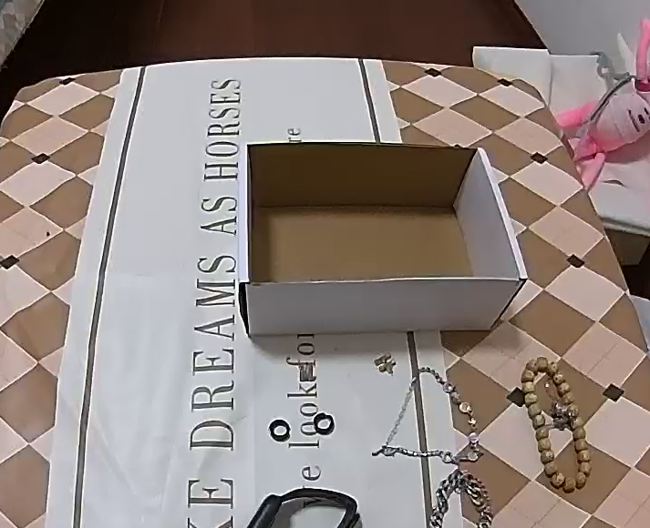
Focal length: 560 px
Prompt: Find the depth of the pink plush toy at [647, 111]. (Unit: centimeters) Reply in plain English.
Response: In this image, the depth of the pink plush toy at [647, 111] is roughly 81.8 cm.

Prompt: Compare the depth of the spot at pixel [608, 149] and the tiny earring at [386, 363]. Which is farther? Reply in plain English.
Response: Between the spot at pixel [608, 149] and the tiny earring at [386, 363], the greater distance from the camera belongs to the spot at pixel [608, 149].

Prompt: Checking: how far is the empty white cardboard box at [491, 198] from my camera right now? (Unit: centimeters) Reply in plain English.
Response: The estimated depth of the empty white cardboard box at [491, 198] from the camera is 38.4 cm.

Prompt: How far back from the lens is the checked table at [5, 326]? (Unit: centimeters) Reply in plain English.
Response: In camera coordinates, the checked table at [5, 326] has a depth of 36.7 cm.

Prompt: From where the camera stands, is the spot at pixel [471, 335] or the spot at pixel [39, 122] closer? Reply in plain English.
Response: Measured from the camera, the closer of the spot at pixel [471, 335] and the spot at pixel [39, 122] is the spot at pixel [471, 335].

Prompt: How far into the scene is the spot at pixel [500, 517], counting from the camera? (Unit: centimeters) Reply in plain English.
Response: From where the picture was taken, the spot at pixel [500, 517] is about 32.2 cm away.

